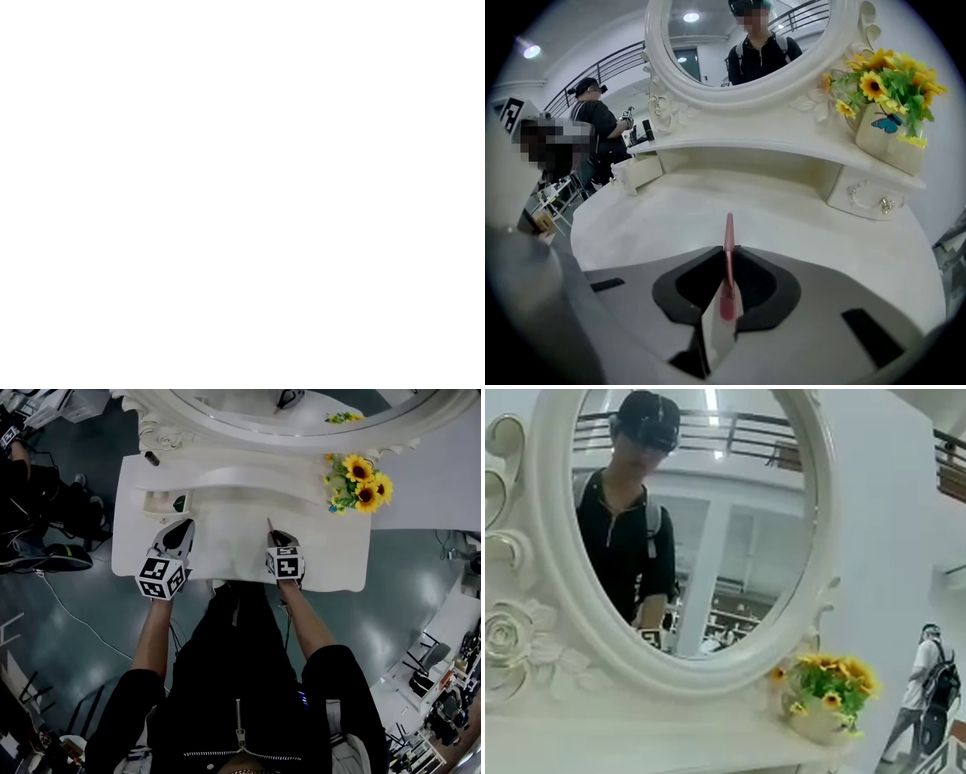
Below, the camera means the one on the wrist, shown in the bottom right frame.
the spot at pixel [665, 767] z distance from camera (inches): 8
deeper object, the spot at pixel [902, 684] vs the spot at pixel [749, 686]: spot at pixel [902, 684]
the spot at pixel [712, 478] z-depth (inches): 121
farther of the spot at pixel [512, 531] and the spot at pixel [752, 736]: spot at pixel [752, 736]
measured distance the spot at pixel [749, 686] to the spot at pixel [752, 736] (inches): 3
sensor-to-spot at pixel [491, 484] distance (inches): 8
